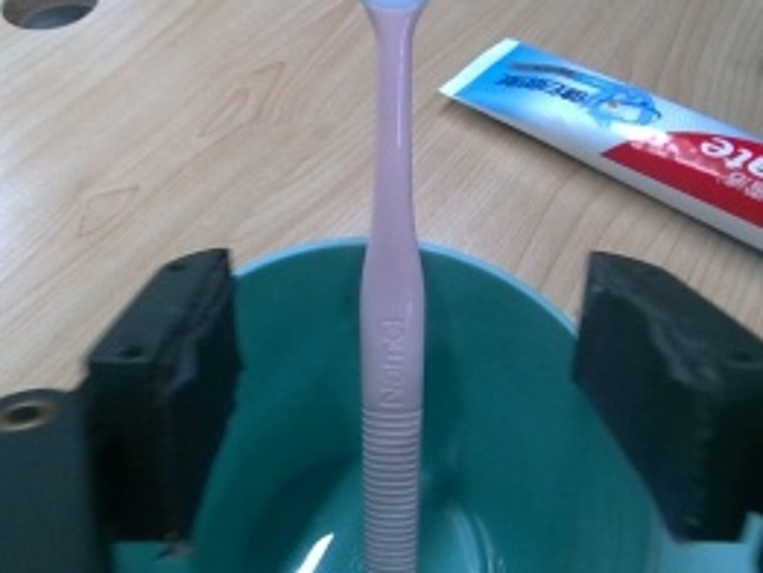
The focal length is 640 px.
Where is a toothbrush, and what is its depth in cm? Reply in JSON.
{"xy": [396, 507], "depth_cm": 11.5}
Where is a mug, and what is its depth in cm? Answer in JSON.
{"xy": [580, 568], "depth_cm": 13.0}
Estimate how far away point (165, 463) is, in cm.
7.4
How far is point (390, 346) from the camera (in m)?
0.111
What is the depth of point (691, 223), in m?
0.258
